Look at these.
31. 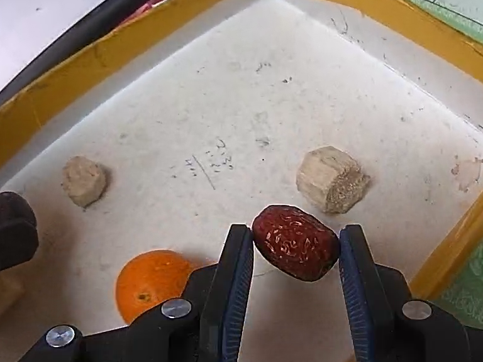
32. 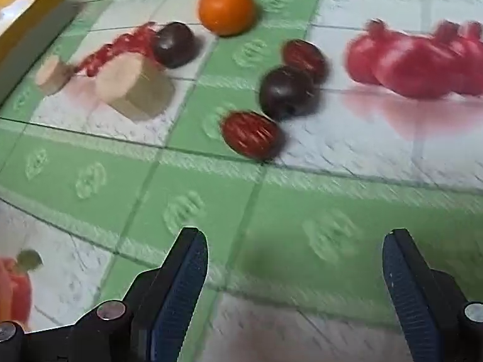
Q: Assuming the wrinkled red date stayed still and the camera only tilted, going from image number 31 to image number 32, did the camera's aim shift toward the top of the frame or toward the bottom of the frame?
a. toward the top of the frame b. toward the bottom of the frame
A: b
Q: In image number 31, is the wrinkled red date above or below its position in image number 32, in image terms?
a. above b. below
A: b
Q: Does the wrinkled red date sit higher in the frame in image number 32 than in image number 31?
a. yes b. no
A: a
